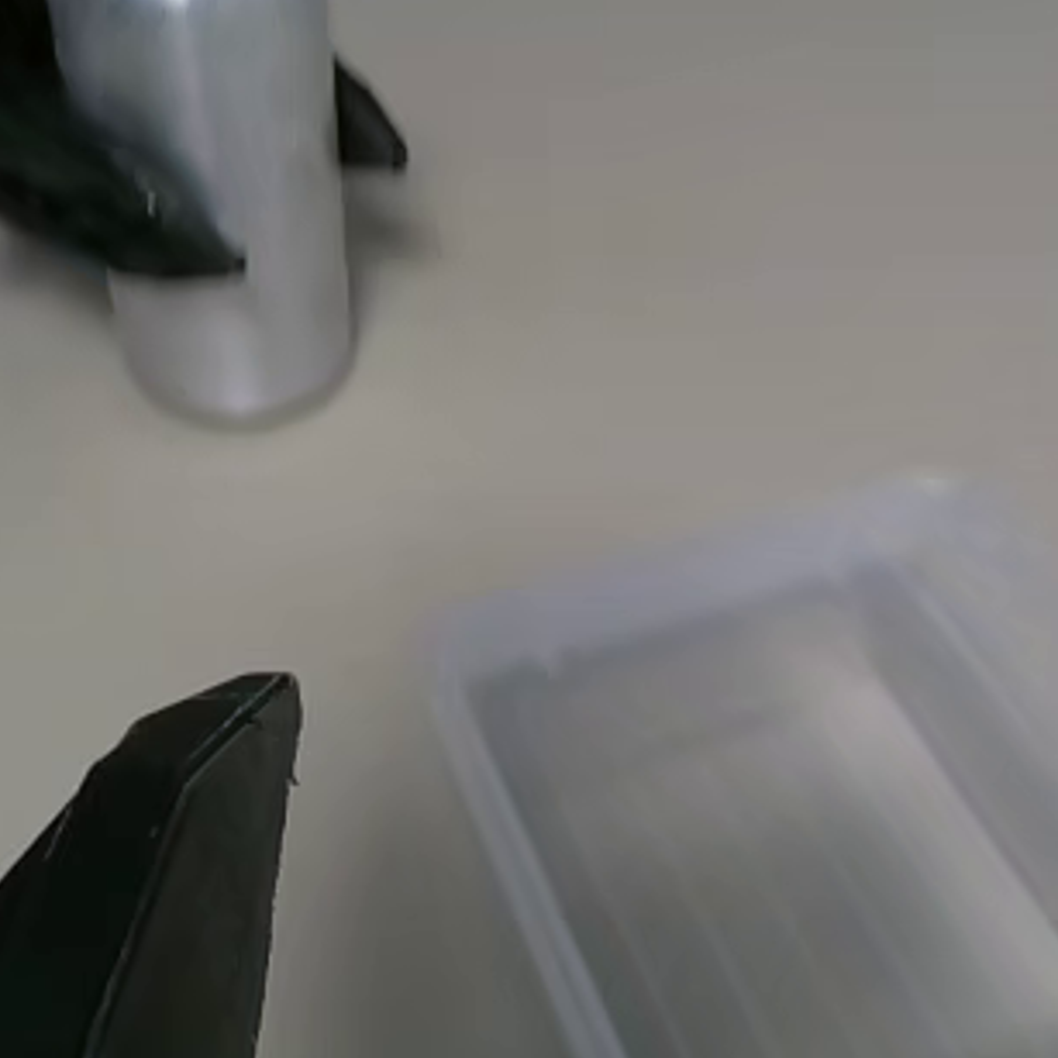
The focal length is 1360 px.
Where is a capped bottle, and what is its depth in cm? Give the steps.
Location: (208, 112)
Edges: (104, 125), (334, 103)
Size in the image = √((334 − 104)² + (125 − 103)²) = 231 px
True size ≈ 4.7 cm
Distance from the camera = focal length × true size / size in the image = 1360 × 4.7 / 231 = 27.7 cm
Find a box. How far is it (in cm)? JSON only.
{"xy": [797, 852], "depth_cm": 23.8}
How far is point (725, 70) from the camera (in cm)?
43.2
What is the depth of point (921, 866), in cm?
23.8
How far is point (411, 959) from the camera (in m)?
0.22
